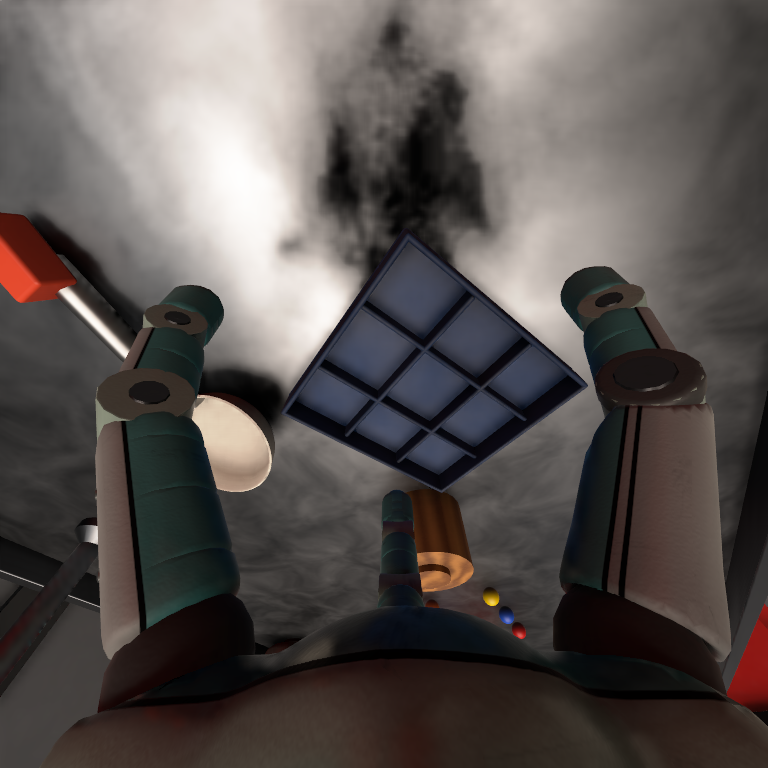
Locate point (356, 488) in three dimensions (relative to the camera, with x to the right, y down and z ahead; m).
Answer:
(-0.025, 0.094, 0.269)

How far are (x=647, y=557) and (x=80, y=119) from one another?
0.231 metres

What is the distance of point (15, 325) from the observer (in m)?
0.179

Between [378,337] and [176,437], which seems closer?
[176,437]

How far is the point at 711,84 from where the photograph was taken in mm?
120

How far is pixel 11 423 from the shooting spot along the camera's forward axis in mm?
224

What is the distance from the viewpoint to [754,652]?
2.853 feet

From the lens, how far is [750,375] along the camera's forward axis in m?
0.200

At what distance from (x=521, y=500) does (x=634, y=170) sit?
252 mm

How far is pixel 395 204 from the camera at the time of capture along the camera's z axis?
0.472 feet

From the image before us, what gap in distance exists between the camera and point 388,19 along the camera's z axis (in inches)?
4.35

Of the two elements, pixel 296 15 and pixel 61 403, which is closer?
pixel 296 15

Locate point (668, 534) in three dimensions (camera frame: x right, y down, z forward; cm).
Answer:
(4.2, 2.2, 4.4)

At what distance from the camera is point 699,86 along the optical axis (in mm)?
121

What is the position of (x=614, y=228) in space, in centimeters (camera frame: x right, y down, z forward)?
(11.6, -7.8, 15.0)

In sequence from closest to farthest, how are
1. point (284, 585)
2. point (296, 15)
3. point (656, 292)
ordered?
1. point (296, 15)
2. point (656, 292)
3. point (284, 585)

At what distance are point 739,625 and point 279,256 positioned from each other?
694 millimetres

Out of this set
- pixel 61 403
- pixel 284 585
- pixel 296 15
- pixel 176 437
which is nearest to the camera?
pixel 176 437

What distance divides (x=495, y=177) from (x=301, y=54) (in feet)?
0.303

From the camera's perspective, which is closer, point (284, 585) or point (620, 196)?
point (620, 196)

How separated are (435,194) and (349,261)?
0.172ft

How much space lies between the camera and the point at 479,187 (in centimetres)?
14.0

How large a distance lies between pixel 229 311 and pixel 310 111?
106 mm
